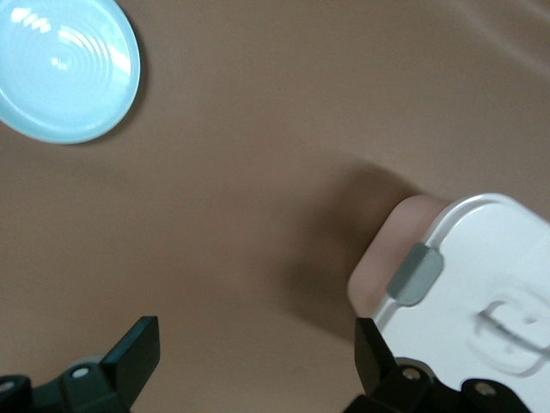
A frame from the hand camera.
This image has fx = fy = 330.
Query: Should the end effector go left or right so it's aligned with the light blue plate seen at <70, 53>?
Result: Left
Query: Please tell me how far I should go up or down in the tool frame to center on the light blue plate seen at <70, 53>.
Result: Up 22.2 centimetres
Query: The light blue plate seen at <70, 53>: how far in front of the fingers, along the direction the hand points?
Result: Around 23.4 centimetres
